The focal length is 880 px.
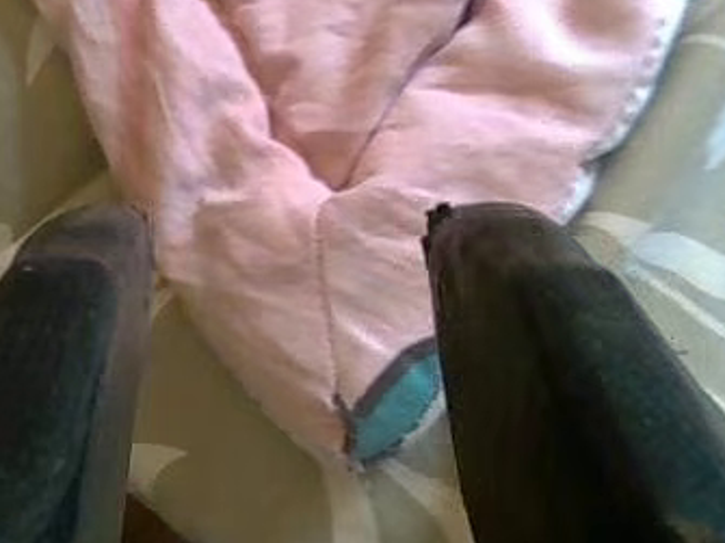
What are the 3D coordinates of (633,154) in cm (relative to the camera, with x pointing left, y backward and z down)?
(-6.4, -21.5, -2.9)

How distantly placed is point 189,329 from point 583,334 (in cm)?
16.7

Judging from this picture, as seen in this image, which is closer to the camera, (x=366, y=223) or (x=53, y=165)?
(x=366, y=223)

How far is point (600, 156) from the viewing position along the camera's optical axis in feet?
0.68

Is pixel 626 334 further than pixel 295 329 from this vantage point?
No

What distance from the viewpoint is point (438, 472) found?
21.5cm

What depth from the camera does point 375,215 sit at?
196 millimetres

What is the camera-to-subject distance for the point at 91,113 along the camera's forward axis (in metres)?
0.21

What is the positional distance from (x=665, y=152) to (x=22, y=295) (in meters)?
0.18

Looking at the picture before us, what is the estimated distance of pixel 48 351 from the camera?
0.06 metres

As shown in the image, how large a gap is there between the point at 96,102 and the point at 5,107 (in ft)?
0.12

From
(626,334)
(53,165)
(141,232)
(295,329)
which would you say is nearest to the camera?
(626,334)

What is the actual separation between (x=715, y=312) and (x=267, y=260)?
0.11 m

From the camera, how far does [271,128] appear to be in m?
0.21

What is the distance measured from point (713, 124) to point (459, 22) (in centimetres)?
6.8

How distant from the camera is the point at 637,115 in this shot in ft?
0.70

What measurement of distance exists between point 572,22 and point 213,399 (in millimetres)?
130

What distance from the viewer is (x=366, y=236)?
196mm

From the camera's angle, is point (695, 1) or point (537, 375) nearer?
point (537, 375)

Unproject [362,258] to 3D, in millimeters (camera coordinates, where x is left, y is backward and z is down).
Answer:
(1, -195, -3)

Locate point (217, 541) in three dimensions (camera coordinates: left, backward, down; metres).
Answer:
(0.040, -0.238, 0.073)

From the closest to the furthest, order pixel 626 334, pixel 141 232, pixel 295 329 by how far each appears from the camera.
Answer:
pixel 626 334 < pixel 141 232 < pixel 295 329

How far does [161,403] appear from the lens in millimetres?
232
